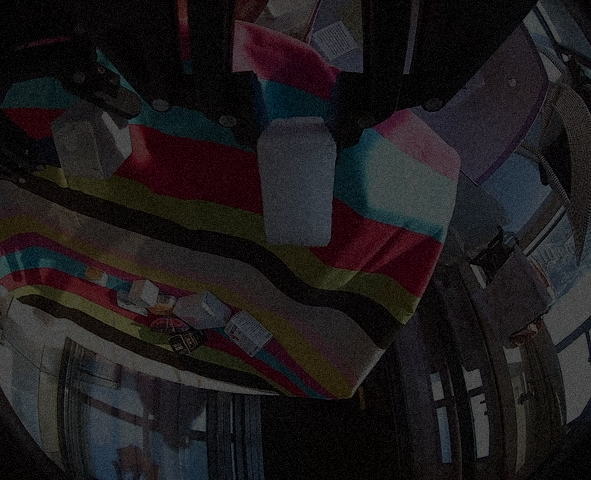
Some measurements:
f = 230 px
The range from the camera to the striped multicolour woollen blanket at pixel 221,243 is 25.8 cm.
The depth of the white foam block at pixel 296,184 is 8.4 cm.
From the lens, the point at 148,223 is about 22.9 cm away.
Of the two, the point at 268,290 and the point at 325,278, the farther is the point at 268,290.
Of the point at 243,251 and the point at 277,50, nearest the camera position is the point at 277,50.
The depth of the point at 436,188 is 18.1 cm.
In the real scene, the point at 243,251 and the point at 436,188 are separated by 22.3 cm, point to point.
